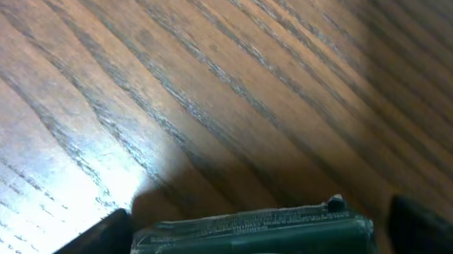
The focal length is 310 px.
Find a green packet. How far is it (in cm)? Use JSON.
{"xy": [302, 246], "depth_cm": 7.3}
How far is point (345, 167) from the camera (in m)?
0.10
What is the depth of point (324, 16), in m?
0.10
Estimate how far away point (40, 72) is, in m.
0.10
